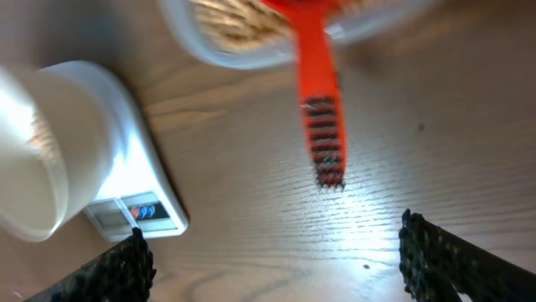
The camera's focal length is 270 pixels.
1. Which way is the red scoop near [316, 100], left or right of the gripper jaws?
Pretty sure it's right.
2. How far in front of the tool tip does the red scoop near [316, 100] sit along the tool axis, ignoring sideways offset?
Around 6.3 centimetres to go.
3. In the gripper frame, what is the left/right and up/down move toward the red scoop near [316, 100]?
You'd move 2.6 centimetres to the right and 3.7 centimetres up.
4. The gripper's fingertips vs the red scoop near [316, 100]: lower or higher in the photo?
In the photo, the gripper's fingertips appear lower than the red scoop near [316, 100].
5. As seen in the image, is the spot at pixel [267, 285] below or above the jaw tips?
The spot at pixel [267, 285] appears below the jaw tips in the image.
